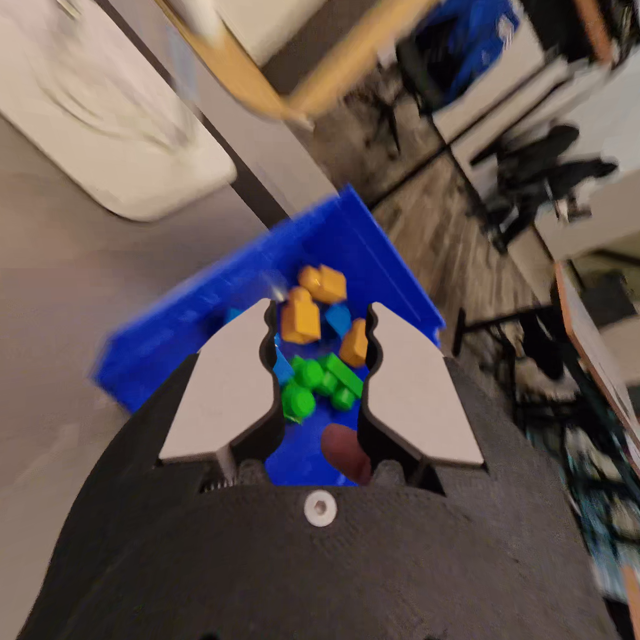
How much distance lies between the surface at (413, 146) and the surface at (606, 95), point to point?
Roughly 76.6 in.
So how far away from us is the surface at (17, 353) in this picture?
Depth: 7.2 in.
How much farther from the viewer is the surface at (606, 95) than the surface at (448, 414)?
It's 105.5 in deeper.
depth of the surface at (117, 447)
That's 2.5 in.
